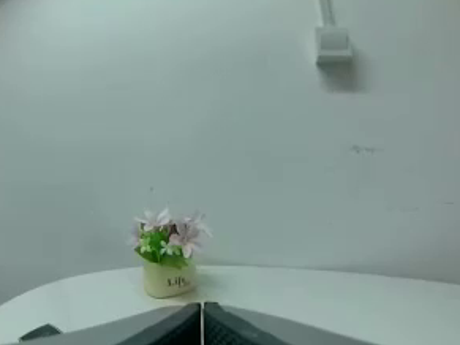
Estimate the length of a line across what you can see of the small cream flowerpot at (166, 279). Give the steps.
Physical size ≈ 12.0 cm
Edges: (141, 279), (196, 279)
Size in pixels = 196 - 141 = 55 px
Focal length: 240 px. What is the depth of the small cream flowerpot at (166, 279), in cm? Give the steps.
Depth = focal length * physical size / size in pixels = 240 * 12.0 / 55 = 52.4 cm
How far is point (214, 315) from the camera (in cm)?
9.7
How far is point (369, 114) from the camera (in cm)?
51.7
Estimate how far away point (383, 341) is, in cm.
29.0
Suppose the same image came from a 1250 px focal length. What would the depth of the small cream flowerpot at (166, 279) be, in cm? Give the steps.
Depth = focal length * physical size / size in pixels = 1250 * 12.0 / 55 = 272.7 cm
